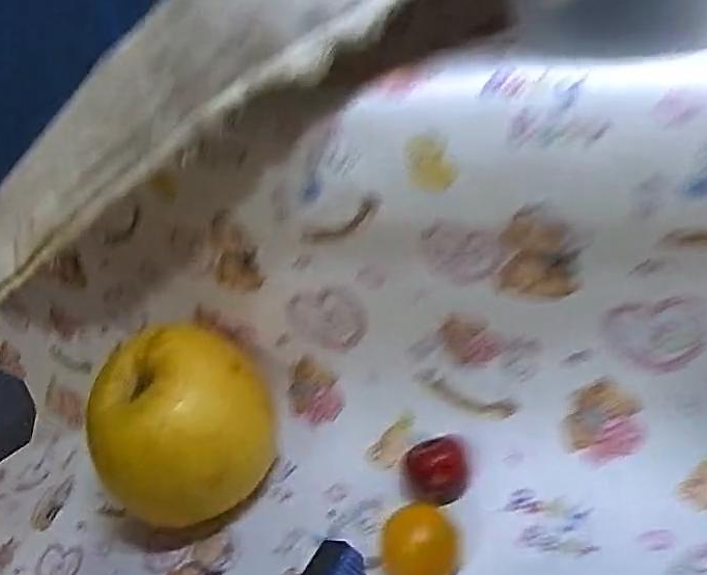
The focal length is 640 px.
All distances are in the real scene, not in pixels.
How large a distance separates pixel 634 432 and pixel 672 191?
0.098m

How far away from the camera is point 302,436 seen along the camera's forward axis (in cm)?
29.2

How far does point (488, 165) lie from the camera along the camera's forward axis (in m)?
0.191

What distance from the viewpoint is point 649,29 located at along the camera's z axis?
0.531ft

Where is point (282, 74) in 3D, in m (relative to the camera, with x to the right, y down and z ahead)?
(-0.025, -0.066, 0.190)

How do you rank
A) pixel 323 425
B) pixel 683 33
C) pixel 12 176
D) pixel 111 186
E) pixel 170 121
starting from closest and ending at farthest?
pixel 683 33 < pixel 170 121 < pixel 111 186 < pixel 12 176 < pixel 323 425

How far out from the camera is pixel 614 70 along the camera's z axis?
0.166 metres

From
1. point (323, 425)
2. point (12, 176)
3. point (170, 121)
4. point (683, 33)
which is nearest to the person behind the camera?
point (683, 33)

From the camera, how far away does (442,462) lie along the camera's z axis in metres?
0.229

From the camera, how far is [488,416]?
9.73 inches

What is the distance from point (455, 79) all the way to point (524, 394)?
4.82 inches

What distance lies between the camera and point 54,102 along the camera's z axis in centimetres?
21.8

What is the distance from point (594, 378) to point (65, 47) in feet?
0.760

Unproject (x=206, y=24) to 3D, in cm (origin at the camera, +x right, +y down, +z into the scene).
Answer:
(-4.9, -7.9, 18.0)

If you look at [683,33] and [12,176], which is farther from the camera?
[12,176]

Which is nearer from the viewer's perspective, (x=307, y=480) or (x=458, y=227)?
(x=458, y=227)

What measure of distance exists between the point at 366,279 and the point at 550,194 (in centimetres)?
8.3

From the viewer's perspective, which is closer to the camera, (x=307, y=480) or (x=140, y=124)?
(x=140, y=124)

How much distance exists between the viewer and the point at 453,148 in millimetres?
194

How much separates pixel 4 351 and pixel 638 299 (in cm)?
41.3

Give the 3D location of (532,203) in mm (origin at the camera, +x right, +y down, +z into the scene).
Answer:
(54, -26, 190)

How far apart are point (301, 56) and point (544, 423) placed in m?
0.161

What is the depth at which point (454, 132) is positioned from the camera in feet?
0.628
